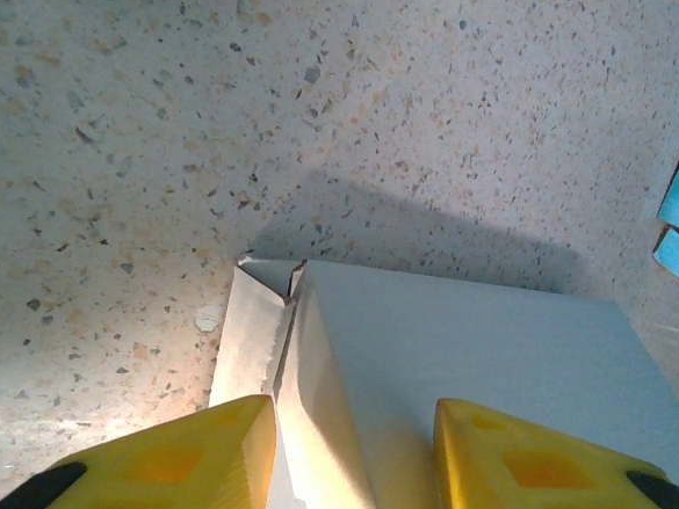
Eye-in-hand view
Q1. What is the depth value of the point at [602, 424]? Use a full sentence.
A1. The z-distance from the camera to the point at [602, 424] is 0.144 m.

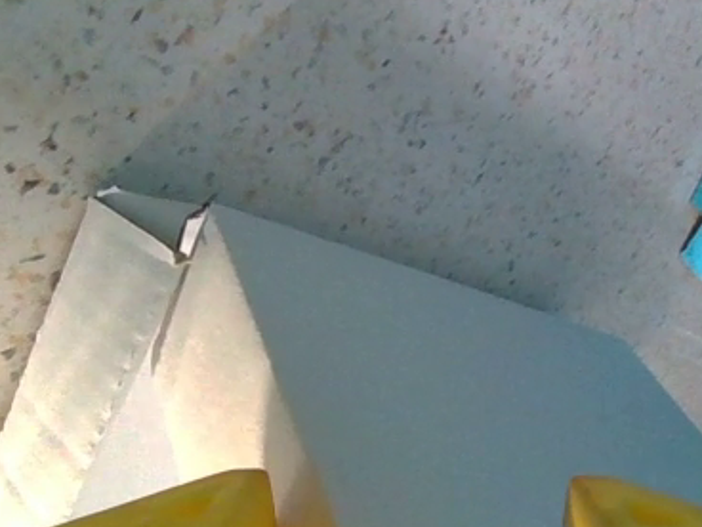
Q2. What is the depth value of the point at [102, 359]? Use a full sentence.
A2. The z-distance from the camera to the point at [102, 359] is 0.135 m.

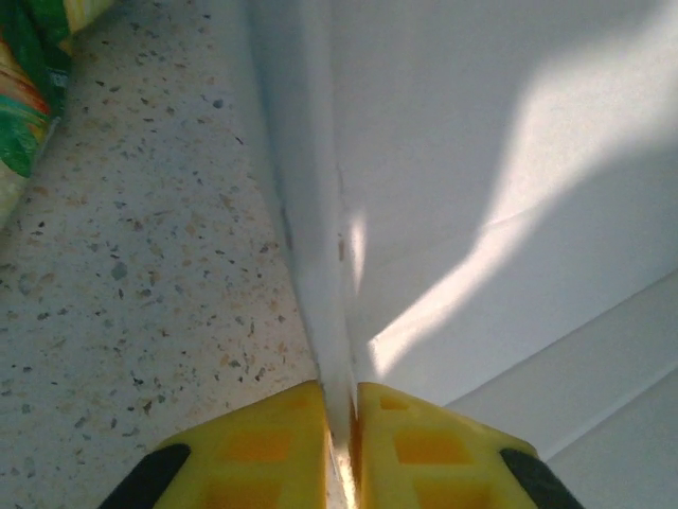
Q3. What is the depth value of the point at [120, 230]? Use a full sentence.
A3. The z-distance from the camera to the point at [120, 230] is 0.122 m.

